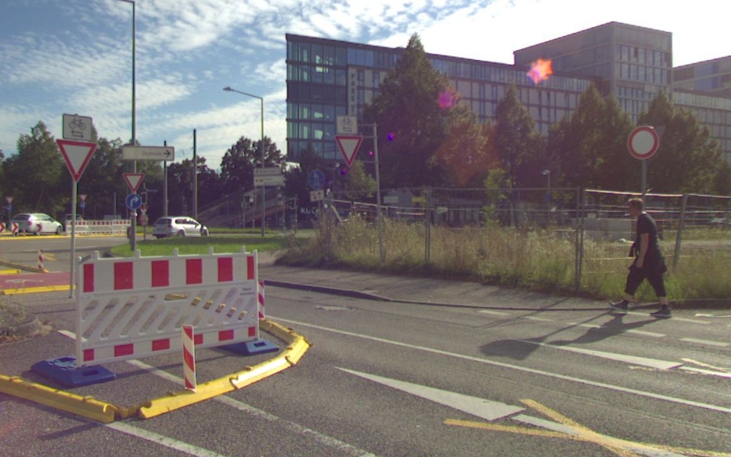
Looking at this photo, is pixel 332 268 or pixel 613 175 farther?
pixel 613 175

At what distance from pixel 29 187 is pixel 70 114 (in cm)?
7298

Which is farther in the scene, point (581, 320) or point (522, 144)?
point (522, 144)

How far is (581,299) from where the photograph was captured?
11977 millimetres

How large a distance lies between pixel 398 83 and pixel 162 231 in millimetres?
20864

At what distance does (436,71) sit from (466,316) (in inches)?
1611

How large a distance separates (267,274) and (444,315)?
6835 millimetres

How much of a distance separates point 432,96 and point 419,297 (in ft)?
121

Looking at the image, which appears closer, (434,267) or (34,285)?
(34,285)

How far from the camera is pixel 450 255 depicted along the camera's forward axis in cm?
1480

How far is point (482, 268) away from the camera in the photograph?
1427 centimetres

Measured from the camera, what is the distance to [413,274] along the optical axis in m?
15.0

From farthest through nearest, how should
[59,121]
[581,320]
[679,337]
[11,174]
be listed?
[11,174] → [59,121] → [581,320] → [679,337]

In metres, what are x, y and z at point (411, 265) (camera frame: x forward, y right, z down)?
(15.41, 1.04, 0.81)

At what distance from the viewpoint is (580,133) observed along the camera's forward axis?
59.8 metres

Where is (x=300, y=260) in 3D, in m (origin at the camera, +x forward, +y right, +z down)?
(18.08, -1.81, 0.87)

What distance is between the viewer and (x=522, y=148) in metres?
54.8

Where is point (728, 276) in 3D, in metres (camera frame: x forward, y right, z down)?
(12.63, 6.41, 0.81)

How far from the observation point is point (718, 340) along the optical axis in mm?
8523

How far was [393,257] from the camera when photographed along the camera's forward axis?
1607 centimetres

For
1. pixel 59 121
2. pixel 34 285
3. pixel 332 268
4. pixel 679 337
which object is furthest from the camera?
pixel 332 268

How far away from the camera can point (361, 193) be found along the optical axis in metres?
75.1

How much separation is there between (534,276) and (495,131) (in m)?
42.3
